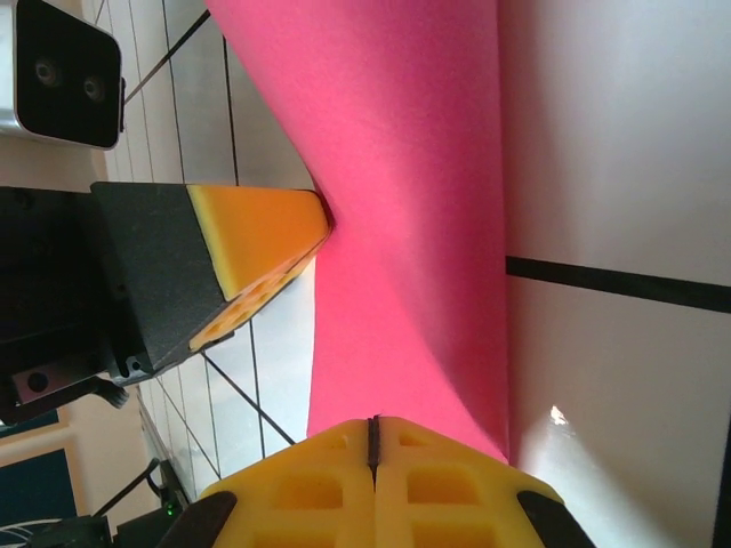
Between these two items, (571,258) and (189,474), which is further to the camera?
(189,474)

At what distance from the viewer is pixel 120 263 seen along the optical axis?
0.444 ft

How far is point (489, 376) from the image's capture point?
100 mm

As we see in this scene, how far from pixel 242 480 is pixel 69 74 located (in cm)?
15.6

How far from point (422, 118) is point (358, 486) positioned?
0.220 ft

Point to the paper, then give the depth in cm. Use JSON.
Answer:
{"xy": [412, 227], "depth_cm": 9.7}

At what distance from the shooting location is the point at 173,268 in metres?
0.129

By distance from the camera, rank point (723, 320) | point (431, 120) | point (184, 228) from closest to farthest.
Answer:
point (723, 320) < point (431, 120) < point (184, 228)

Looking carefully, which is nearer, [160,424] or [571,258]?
[571,258]

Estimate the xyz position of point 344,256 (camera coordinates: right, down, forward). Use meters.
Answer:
(-0.007, -0.007, 0.146)

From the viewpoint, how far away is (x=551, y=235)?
86 millimetres

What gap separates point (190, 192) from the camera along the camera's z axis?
0.410 feet

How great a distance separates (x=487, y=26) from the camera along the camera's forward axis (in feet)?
0.273

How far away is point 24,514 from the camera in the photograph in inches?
26.61

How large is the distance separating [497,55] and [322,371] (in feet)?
0.401

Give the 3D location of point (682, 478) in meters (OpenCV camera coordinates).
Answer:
(0.052, 0.033, 0.073)

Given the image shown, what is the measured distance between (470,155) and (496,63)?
0.058ft

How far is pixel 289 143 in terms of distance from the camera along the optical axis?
16.7 cm
